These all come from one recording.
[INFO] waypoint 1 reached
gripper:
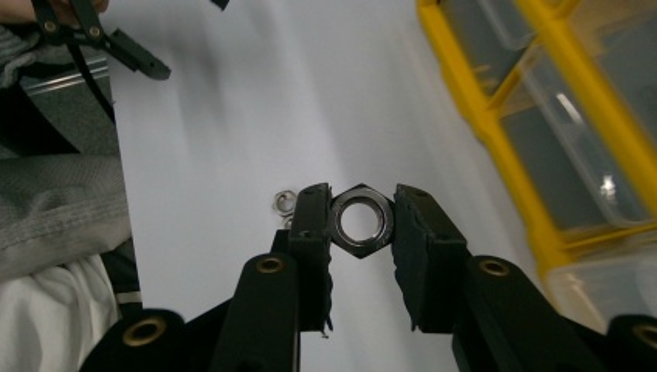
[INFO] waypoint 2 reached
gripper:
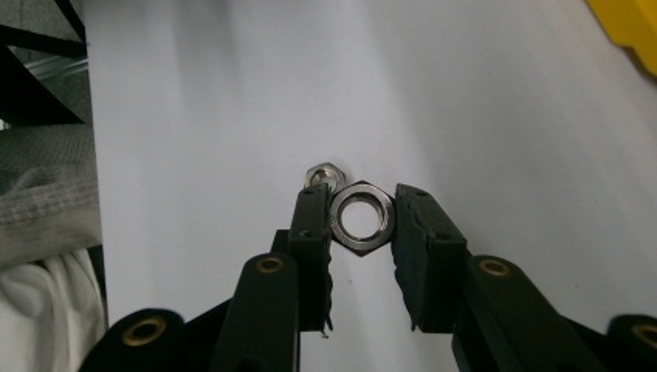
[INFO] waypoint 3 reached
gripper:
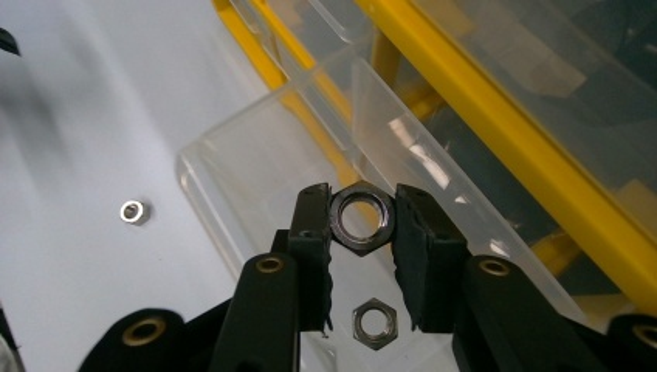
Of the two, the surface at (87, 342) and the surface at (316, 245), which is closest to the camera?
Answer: the surface at (316, 245)
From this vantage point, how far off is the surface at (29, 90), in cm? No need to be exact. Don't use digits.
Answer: thirty-seven centimetres
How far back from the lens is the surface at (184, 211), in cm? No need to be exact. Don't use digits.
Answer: thirty-one centimetres
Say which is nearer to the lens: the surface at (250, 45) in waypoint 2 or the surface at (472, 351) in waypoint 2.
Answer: the surface at (472, 351) in waypoint 2
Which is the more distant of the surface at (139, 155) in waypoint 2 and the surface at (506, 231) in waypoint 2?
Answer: the surface at (139, 155) in waypoint 2
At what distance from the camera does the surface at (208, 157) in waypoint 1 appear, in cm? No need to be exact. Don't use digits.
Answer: thirty centimetres
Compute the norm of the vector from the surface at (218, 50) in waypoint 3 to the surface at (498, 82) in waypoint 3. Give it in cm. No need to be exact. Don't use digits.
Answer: thirty-four centimetres
